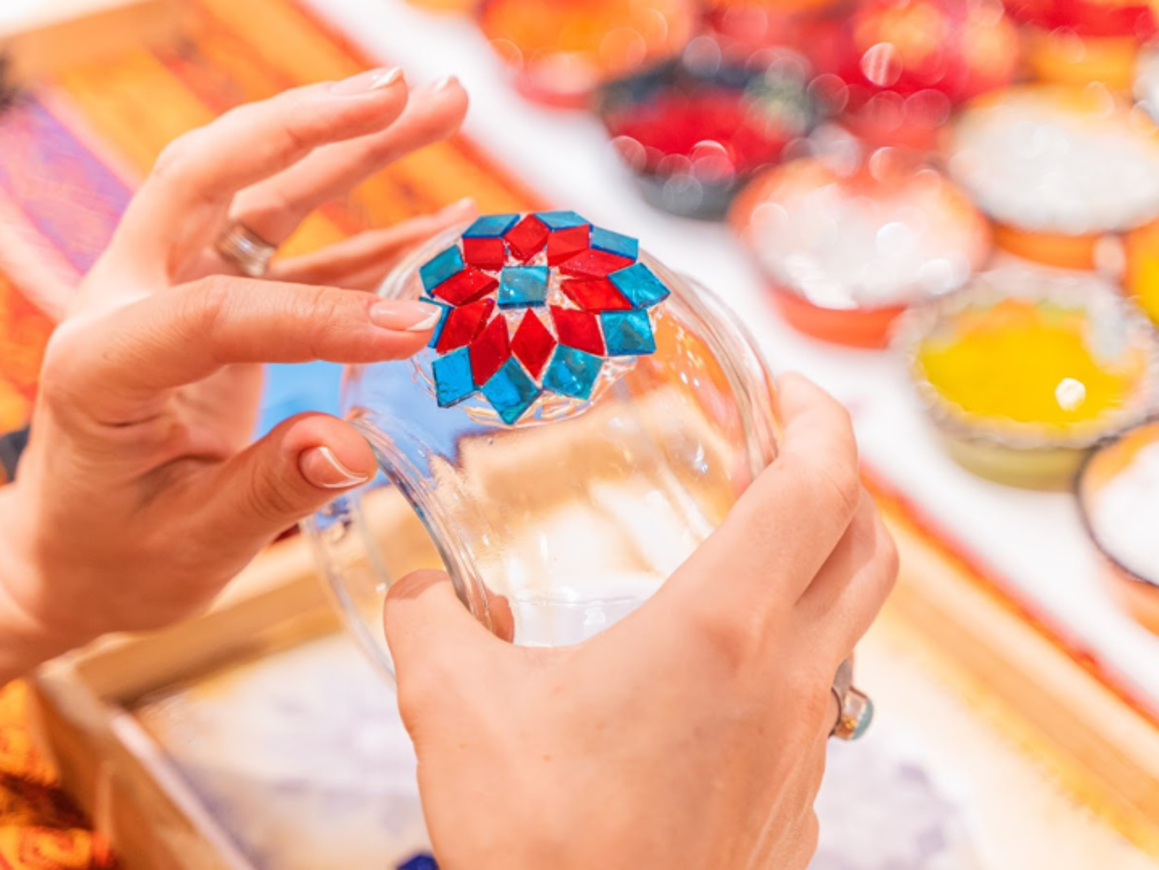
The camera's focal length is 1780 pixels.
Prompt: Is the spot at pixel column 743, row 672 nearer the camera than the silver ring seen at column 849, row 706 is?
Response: Yes

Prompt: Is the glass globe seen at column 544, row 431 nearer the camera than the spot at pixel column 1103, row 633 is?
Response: Yes

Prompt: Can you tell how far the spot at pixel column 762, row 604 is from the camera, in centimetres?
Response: 33 centimetres

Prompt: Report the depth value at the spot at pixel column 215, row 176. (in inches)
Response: 16 inches

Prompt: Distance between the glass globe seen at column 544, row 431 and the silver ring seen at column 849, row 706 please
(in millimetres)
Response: 94 millimetres

